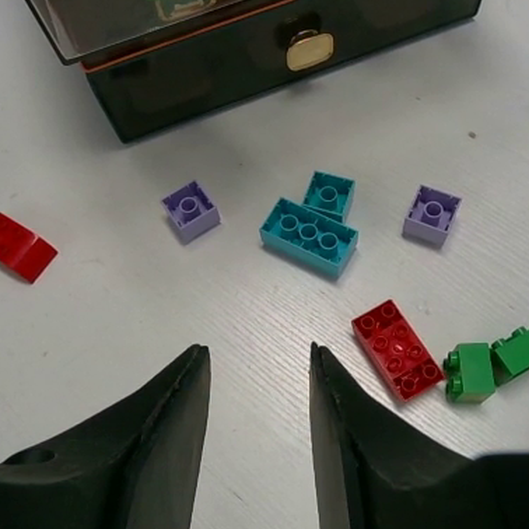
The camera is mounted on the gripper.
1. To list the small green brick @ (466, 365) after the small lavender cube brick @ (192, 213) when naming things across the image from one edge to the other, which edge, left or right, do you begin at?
Left.
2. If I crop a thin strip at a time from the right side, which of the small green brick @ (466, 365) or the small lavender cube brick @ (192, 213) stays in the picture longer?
The small lavender cube brick.
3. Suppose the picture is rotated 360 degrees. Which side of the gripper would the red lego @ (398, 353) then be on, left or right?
Right.
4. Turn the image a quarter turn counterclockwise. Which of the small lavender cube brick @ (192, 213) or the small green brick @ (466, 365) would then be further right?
The small green brick.
